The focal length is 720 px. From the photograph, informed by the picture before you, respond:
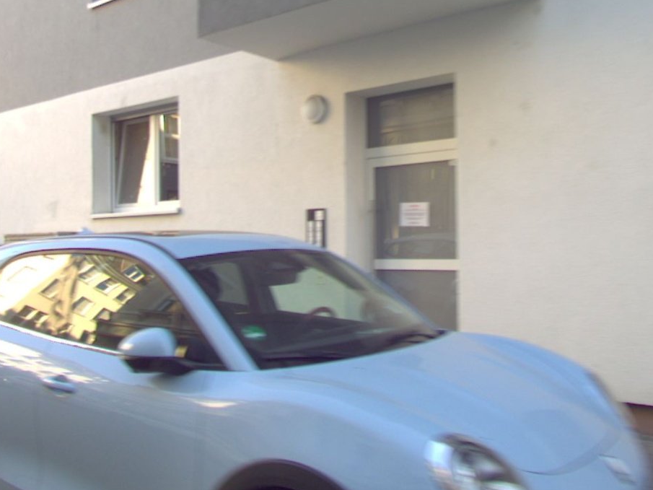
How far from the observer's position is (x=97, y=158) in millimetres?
9440

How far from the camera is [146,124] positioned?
364 inches

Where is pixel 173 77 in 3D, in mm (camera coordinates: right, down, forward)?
(-1774, -1885, 8286)

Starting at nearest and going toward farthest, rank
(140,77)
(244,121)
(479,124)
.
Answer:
(479,124) < (244,121) < (140,77)

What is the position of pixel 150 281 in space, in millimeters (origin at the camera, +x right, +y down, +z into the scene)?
(-748, 147, 3041)

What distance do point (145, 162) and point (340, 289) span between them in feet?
20.9

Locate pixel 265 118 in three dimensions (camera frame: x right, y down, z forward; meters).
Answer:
(-0.63, -1.26, 7.39)

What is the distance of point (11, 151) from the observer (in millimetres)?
10705

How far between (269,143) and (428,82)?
179 cm

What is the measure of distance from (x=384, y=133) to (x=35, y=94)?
5889mm

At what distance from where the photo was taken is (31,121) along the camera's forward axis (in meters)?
10.3

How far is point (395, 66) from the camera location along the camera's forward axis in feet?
20.9

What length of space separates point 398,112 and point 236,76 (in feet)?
6.43

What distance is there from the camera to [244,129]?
7577mm

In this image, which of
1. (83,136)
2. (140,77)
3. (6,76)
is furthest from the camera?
(6,76)

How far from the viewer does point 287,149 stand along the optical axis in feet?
23.6

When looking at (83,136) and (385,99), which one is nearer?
(385,99)

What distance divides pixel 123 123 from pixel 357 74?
14.1ft

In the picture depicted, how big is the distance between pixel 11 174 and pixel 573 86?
334 inches

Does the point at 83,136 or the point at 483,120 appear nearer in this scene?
the point at 483,120

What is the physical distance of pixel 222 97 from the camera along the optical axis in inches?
307

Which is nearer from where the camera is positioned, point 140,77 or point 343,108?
point 343,108

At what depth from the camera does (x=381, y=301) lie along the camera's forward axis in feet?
11.5
